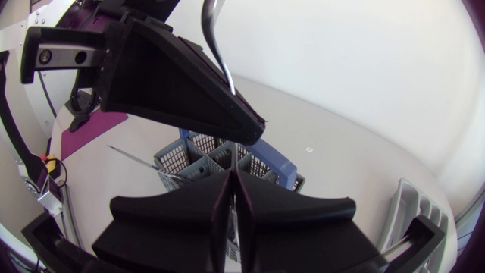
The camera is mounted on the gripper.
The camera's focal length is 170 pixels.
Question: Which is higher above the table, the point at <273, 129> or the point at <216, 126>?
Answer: It's the point at <216, 126>.

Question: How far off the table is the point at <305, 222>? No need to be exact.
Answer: Its height is 11in.

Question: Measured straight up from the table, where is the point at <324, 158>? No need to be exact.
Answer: Its height is 0in.

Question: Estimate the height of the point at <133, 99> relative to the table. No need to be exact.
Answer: Its height is 12in.

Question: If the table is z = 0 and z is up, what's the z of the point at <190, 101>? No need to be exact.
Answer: It's 12in up.

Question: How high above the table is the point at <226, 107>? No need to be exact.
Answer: Its height is 12in.

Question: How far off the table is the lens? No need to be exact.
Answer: The camera is at 13in.

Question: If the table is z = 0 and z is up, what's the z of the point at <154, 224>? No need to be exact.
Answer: Its height is 11in.

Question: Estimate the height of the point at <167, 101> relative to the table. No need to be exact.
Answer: It's 12in up.

